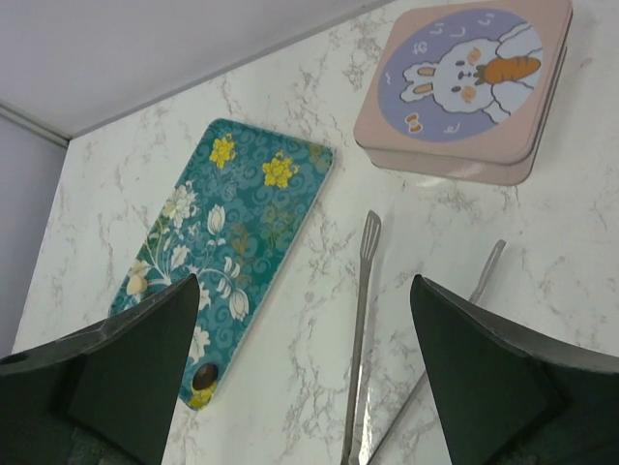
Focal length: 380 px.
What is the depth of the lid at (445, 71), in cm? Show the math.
Actual span ≈ 18.0 cm
Opposite edges: (379, 63), (550, 84)
Apparent span = √((550 - 379)² + (84 - 63)²) = 172 px
Depth = focal length × actual span / apparent span = 380 × 18.0 / 172 = 39.8 cm
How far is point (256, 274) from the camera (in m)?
0.501
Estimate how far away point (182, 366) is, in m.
0.131
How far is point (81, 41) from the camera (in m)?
0.658
